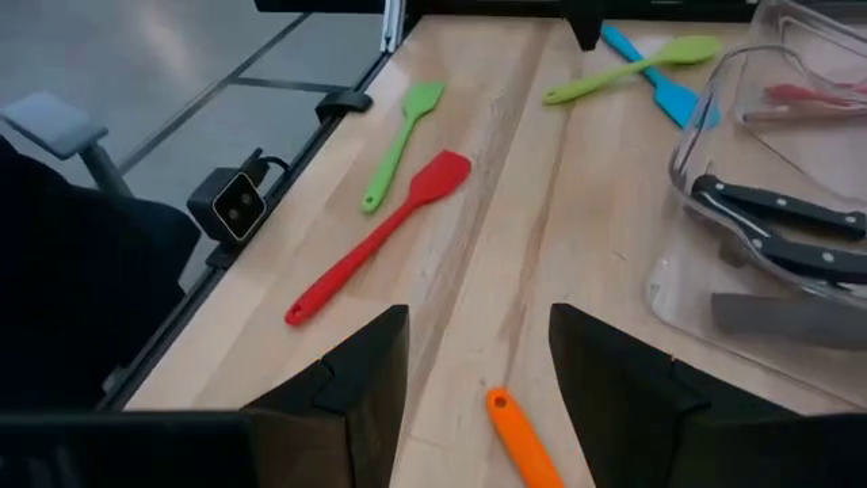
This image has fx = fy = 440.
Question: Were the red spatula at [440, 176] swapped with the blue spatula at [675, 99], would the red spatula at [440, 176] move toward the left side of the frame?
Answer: no

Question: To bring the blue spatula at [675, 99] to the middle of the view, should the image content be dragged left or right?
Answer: left

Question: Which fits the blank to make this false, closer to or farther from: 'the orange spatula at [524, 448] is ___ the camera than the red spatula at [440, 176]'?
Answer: farther from

